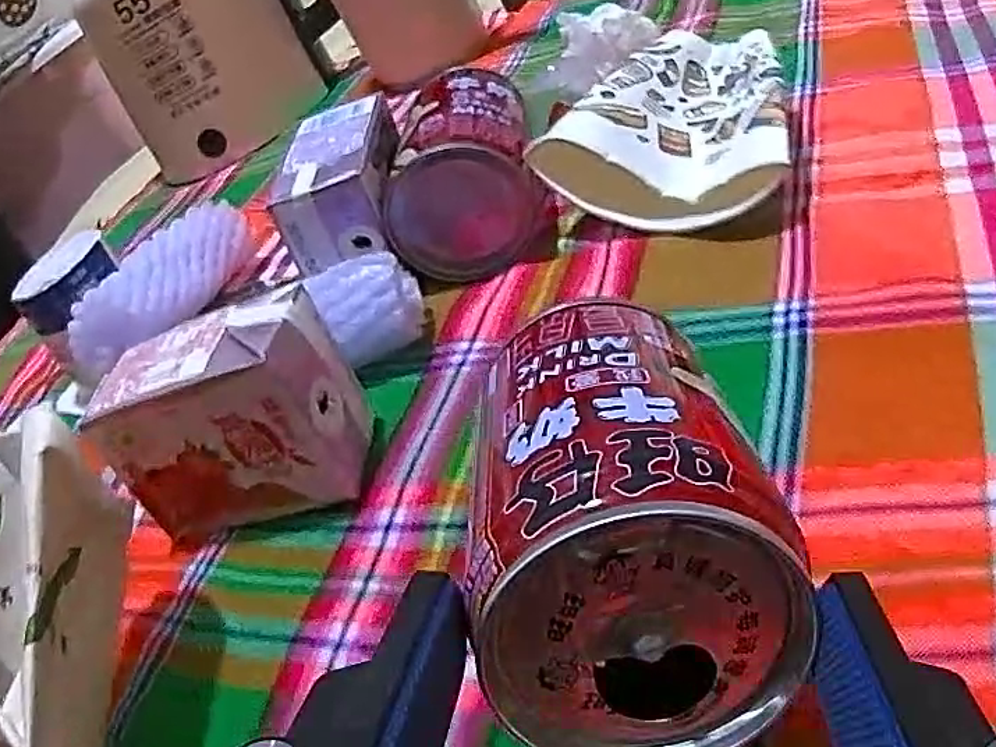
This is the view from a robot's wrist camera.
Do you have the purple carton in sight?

yes

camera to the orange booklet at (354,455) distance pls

no orange booklet in view

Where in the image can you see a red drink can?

(638,526)

